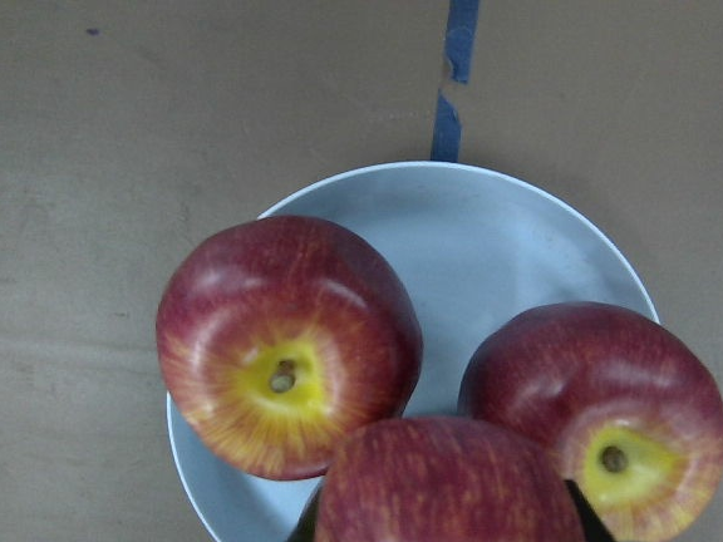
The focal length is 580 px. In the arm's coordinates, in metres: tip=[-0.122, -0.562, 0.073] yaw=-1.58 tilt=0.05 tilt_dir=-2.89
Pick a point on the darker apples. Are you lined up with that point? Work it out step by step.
Darker apples: pixel (288, 344)
Spot straight below the gripper: (429, 421)
Gap right in the image: about -0.040 m
Gap up in the image: about 0.048 m
Image right, in the arm's axes = (cos(yaw), sin(yaw)) = (cos(-1.58), sin(-1.58)) = (-0.009, -1.000)
Image up, in the arm's axes = (-sin(yaw), cos(yaw)) = (1.000, -0.009)
Move = gap right * image right + gap up * image up = -0.040 * (-0.009, -1.000) + 0.048 * (1.000, -0.009) = (0.048, 0.040) m
New position = tip + move = (-0.122, -0.562) + (0.048, 0.040) = (-0.074, -0.522) m
Length of the move = sqrt(0.048^2 + 0.040^2) = 0.062 m
Lined up (within 0.02 m)? 0.062 >= 0.02, so no
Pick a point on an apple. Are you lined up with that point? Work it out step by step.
Apple: pixel (448, 515)
Spot straight below the gripper: (429, 421)
Gap right in the image: about -0.002 m
Gap up in the image: about 0.025 m (as if seen from straight overhead; perspective puts the point's pixel below the landing spot)
Image right, in the arm's axes = (cos(yaw), sin(yaw)) = (cos(-1.58), sin(-1.58)) = (-0.009, -1.000)
Image up, in the arm's axes = (-sin(yaw), cos(yaw)) = (1.000, -0.009)
Move = gap right * image right + gap up * image up = -0.002 * (-0.009, -1.000) + 0.025 * (1.000, -0.009) = (0.025, 0.002) m
New position = tip + move = (-0.122, -0.562) + (0.025, 0.002) = (-0.097, -0.560) m
Length of the move = sqrt(0.025^2 + 0.002^2) = 0.025 m
Lined up (within 0.02 m)? 0.025 >= 0.02, so no
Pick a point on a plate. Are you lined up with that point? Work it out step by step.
Plate: pixel (498, 251)
Spot straight below the gripper: (429, 421)
Gap right in the image: about 0.025 m
Gap up in the image: about 0.066 m
Image right, in the arm's axes = (cos(yaw), sin(yaw)) = (cos(-1.58), sin(-1.58)) = (-0.009, -1.000)
Image up, in the arm's axes = (-sin(yaw), cos(yaw)) = (1.000, -0.009)
Move = gap right * image right + gap up * image up = 0.025 * (-0.009, -1.000) + 0.066 * (1.000, -0.009) = (0.066, -0.026) m
New position = tip + move = (-0.122, -0.562) + (0.066, -0.026) = (-0.056, -0.588) m
Length of the move = sqrt(0.066^2 + (-0.026)^2) = 0.071 m
Lined up (within 0.02 m)? 0.071 >= 0.02, so no
